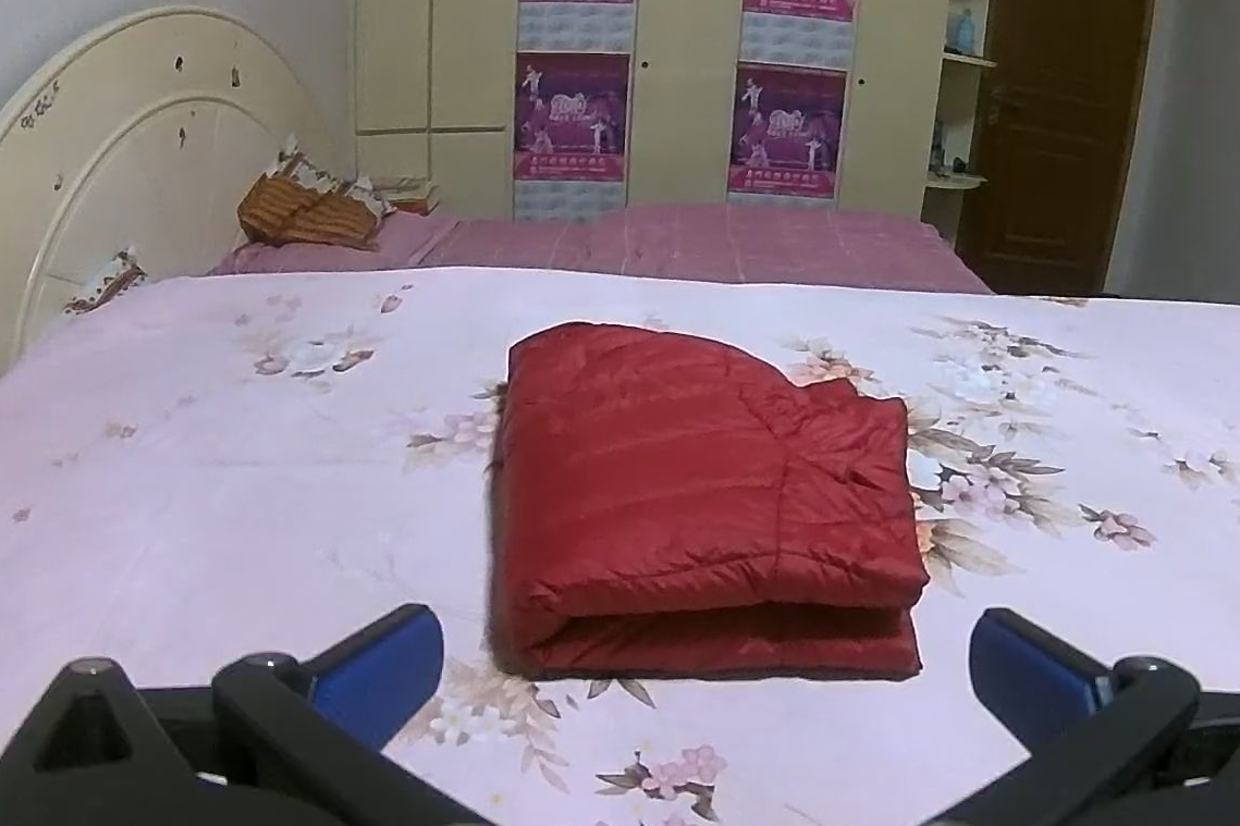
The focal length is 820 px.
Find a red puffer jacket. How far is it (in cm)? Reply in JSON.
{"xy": [696, 515], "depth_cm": 32.6}
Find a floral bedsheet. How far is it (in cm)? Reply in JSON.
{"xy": [212, 470], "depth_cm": 43.8}
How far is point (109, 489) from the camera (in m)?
0.40
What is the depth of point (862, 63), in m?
2.35
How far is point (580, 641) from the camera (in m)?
0.31
